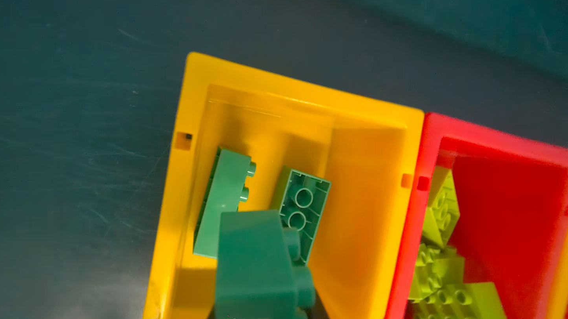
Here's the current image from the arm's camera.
[INFO] Up or down in image to aim the gripper at the dark green lego at x=257, y=282: up
[INFO] estimated depth of the dark green lego at x=257, y=282: 70 mm
